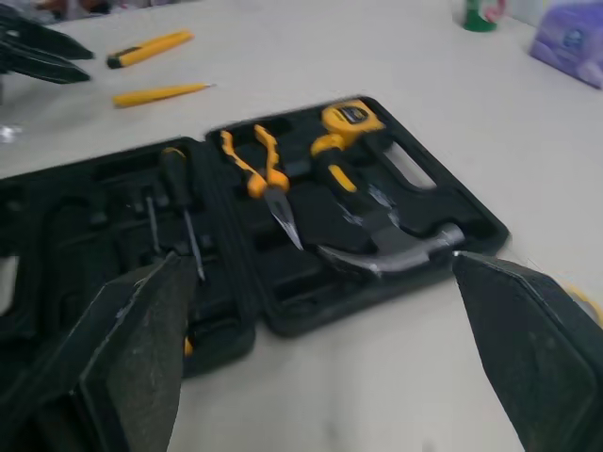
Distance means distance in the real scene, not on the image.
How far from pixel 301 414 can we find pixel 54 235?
0.791ft

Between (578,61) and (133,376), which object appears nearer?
(133,376)

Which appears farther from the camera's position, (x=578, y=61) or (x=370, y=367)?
(x=578, y=61)

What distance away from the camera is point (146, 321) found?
6.7cm

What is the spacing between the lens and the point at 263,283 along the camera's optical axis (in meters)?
0.24

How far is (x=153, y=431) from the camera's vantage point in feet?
0.22

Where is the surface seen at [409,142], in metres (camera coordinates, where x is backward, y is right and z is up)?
(-0.344, 0.099, 0.078)

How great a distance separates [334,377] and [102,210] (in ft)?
0.74

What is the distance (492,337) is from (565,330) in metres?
0.02

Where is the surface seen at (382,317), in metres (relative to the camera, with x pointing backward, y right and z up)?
(-0.247, 0.054, -0.060)

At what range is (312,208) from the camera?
11.41 inches

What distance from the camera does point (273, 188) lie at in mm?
308

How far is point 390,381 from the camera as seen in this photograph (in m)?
0.22

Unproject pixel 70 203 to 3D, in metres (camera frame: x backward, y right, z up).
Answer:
(-0.320, -0.202, 0.020)

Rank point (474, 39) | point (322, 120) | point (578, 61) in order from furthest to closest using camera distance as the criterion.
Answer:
1. point (474, 39)
2. point (578, 61)
3. point (322, 120)

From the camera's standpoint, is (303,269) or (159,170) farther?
(159,170)

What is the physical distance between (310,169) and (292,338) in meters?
0.15

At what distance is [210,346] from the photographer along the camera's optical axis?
22.2cm

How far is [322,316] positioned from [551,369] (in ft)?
0.57

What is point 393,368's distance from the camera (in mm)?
224

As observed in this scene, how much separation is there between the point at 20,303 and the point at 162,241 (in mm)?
98

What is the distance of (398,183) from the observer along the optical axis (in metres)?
0.31

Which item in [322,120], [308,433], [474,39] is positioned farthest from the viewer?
[474,39]
